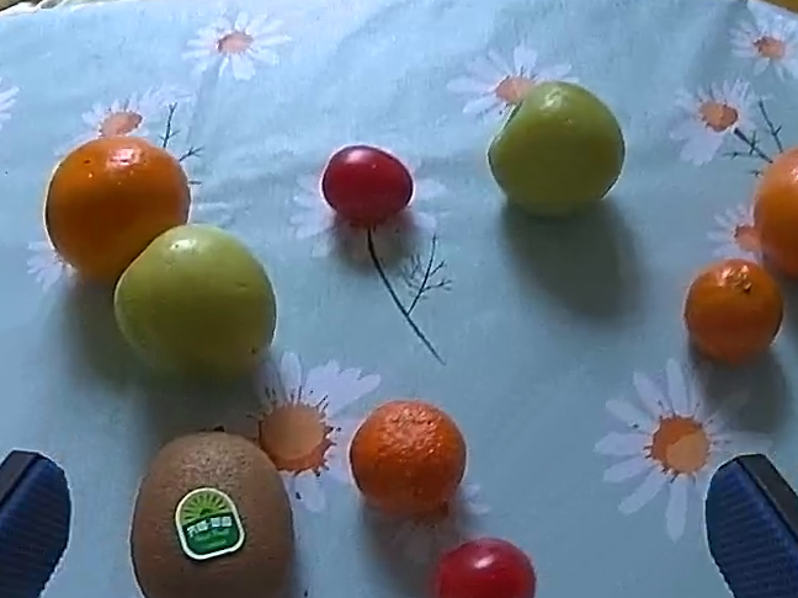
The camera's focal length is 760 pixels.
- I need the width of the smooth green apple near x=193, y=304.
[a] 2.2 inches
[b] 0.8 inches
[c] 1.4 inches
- a
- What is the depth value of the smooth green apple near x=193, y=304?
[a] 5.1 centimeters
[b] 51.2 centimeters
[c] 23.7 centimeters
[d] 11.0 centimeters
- c
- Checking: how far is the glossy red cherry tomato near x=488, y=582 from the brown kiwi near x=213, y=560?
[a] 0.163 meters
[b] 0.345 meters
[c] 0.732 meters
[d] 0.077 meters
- d
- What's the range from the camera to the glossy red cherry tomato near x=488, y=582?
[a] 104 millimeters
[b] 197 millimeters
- b
